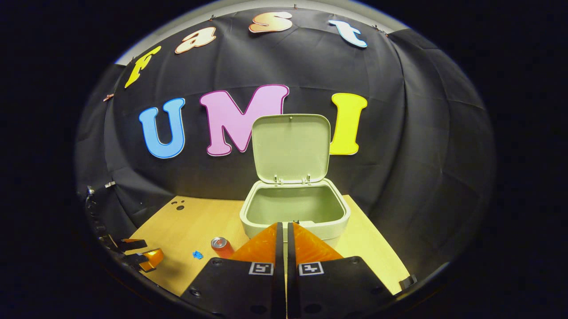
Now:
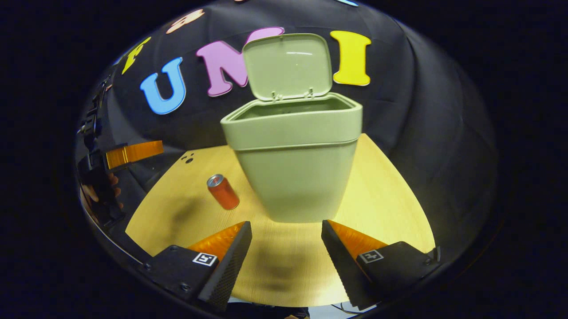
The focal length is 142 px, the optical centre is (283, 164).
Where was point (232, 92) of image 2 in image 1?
[231, 155]
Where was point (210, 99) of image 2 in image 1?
[208, 156]
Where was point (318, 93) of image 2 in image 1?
[314, 179]
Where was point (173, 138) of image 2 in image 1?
[165, 182]
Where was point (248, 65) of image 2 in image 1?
[255, 144]
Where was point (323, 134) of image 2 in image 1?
[321, 235]
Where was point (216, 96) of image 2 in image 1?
[215, 156]
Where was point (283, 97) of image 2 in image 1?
[283, 182]
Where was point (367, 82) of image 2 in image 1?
[355, 151]
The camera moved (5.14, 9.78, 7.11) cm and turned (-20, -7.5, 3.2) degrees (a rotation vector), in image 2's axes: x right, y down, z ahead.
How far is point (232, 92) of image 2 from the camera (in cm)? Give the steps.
Match in image 1: (231, 155)
Lens distortion: too large to triangulate
Depth ≈ 48.8 cm
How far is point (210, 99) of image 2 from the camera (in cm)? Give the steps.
Match in image 1: (208, 156)
Lens distortion: too large to triangulate
Depth ≈ 50.3 cm
